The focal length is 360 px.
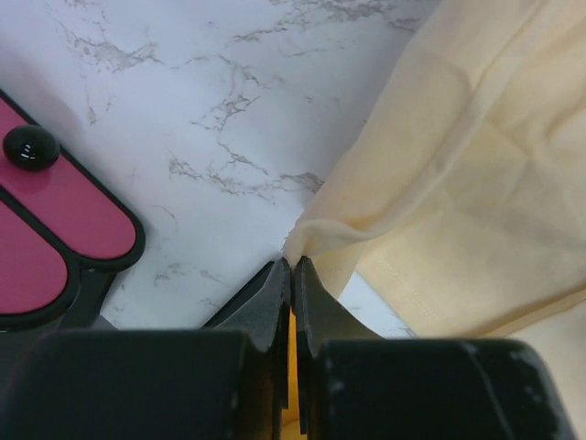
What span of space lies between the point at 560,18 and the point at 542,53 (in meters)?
0.014

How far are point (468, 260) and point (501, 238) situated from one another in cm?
2.2

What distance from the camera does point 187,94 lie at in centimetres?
22.3

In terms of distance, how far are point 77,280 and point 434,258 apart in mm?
215

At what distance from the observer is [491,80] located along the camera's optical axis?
0.147 m

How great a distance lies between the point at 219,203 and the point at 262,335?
183mm

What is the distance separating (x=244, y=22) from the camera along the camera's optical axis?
19.5 cm

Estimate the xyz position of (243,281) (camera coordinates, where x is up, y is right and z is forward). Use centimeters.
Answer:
(-4.5, -4.1, 26.9)

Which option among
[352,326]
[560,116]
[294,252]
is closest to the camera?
[352,326]

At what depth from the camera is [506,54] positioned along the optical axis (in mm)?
143

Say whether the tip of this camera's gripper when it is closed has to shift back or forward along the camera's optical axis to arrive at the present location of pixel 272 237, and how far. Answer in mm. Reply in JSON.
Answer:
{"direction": "forward", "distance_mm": 95}

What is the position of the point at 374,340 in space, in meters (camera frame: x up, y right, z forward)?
(-0.011, 0.007, 0.034)

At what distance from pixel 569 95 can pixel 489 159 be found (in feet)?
0.137

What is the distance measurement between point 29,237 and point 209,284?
0.121 m

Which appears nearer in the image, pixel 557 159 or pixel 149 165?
pixel 557 159

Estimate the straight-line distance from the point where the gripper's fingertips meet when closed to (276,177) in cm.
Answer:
9.0

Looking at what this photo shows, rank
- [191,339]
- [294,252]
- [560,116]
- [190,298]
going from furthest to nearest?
[190,298] > [560,116] > [294,252] > [191,339]

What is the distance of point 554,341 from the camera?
0.208m

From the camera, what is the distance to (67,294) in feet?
0.679

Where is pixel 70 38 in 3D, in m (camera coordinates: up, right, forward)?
(0.120, -0.150, 0.234)

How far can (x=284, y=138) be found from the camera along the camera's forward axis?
0.702 feet

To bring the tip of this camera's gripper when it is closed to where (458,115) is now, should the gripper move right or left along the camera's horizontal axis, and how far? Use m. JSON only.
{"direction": "right", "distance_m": 0.071}

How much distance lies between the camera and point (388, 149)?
0.522ft

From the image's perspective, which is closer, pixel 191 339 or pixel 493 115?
pixel 191 339

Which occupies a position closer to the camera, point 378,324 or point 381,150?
point 381,150

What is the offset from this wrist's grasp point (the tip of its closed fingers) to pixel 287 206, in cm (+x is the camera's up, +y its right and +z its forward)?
(2.8, -0.5, 8.2)

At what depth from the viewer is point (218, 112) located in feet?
0.725
